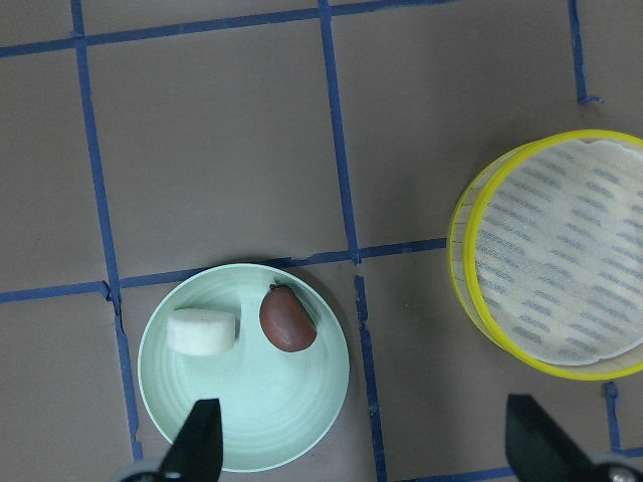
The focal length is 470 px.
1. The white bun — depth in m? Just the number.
0.456
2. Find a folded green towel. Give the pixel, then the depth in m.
no folded green towel in this image
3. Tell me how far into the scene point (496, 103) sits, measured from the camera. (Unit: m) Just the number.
0.461
